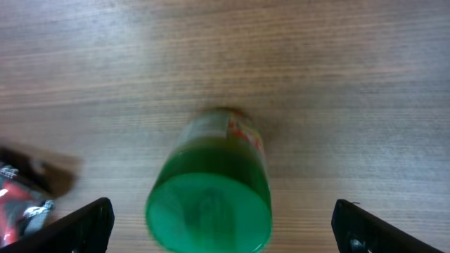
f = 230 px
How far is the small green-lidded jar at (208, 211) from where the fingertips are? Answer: roughly 9 millimetres
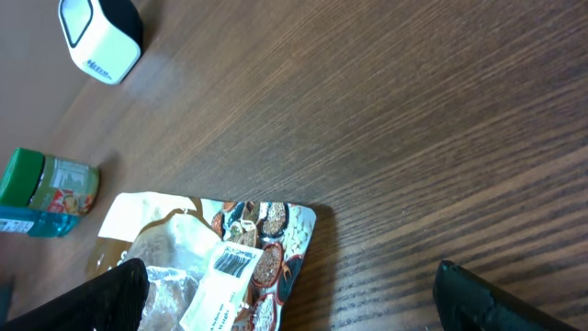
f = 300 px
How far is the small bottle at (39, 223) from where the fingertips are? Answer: roughly 429 millimetres
